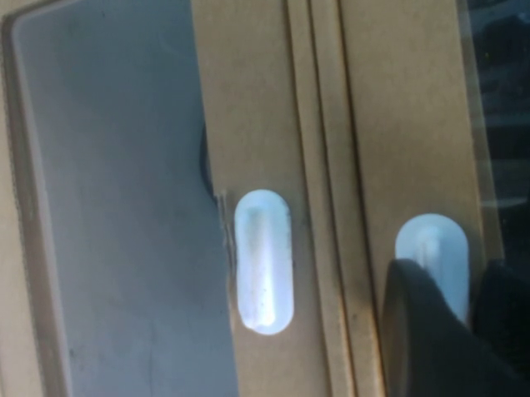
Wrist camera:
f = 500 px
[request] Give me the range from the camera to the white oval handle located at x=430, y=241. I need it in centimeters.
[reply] Around 11.1 centimeters.
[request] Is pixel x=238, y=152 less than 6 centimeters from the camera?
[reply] No.
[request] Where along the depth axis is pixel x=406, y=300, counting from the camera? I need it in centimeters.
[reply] Around 9.5 centimeters.
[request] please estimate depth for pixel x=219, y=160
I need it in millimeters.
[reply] Around 129 millimeters.
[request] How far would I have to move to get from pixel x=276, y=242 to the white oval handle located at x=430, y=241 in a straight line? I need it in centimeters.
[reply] Around 3.6 centimeters.
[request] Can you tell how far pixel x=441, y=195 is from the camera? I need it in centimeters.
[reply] Around 11.4 centimeters.
